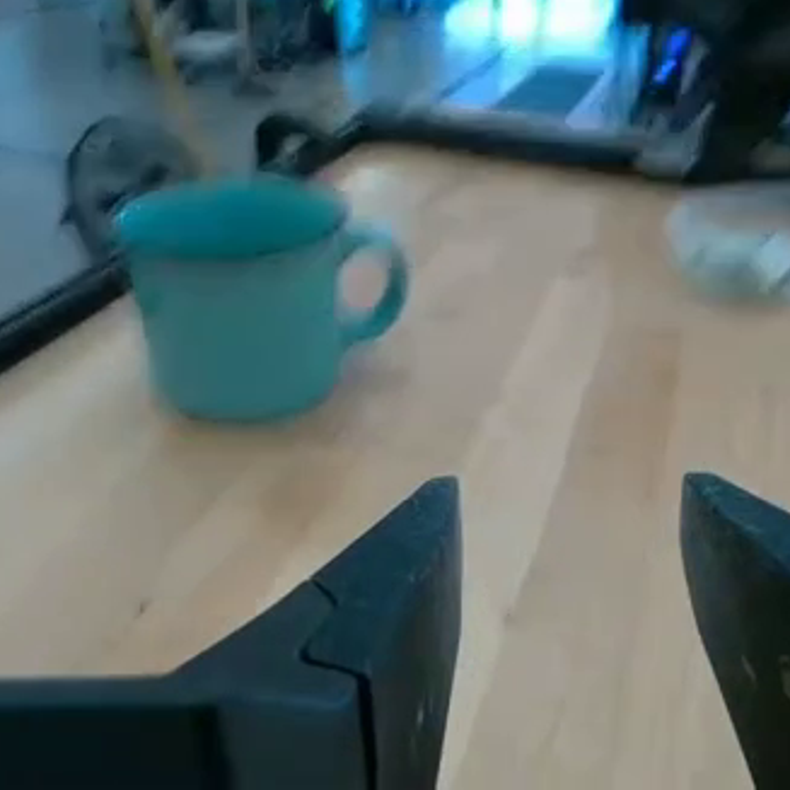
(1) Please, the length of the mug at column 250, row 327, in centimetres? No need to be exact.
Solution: Around 14cm, longest side.
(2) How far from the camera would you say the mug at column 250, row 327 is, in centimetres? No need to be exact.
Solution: Roughly 36cm from the viewpoint.
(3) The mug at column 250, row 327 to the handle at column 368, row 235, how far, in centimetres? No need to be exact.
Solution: My estimate is 9cm.
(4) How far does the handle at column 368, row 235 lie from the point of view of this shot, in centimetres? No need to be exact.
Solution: Estimated at 41cm.
